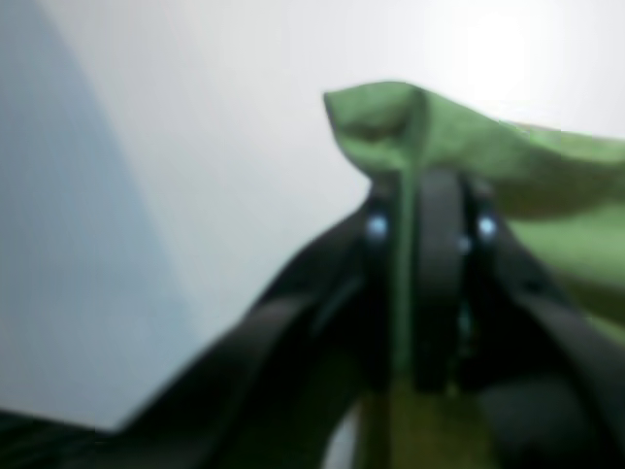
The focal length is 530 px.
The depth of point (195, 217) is 22.7 centimetres.
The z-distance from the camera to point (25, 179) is 25.1 centimetres.
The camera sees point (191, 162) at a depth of 23.3 centimetres.
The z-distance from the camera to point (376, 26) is 22.4 centimetres.
